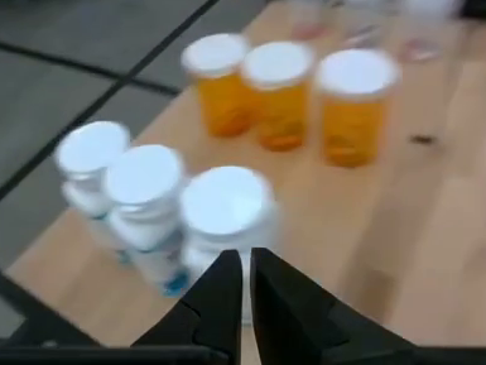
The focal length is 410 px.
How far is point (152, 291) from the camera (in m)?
0.25
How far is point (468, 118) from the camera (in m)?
0.49
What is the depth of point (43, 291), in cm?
25.5
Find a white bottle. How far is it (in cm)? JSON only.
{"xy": [143, 185], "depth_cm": 19.2}
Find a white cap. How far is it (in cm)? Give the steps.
Pixel: (278, 63)
Edge pixels: (242, 72), (314, 57)
Span in the image = sqrt((314 - 242)**2 + (72 - 57)**2) = 74 px
Actual span ~ 4.8 cm
Depth = focal length * actual span / span in the image = 410 * 4.8 / 74 = 26.6 cm
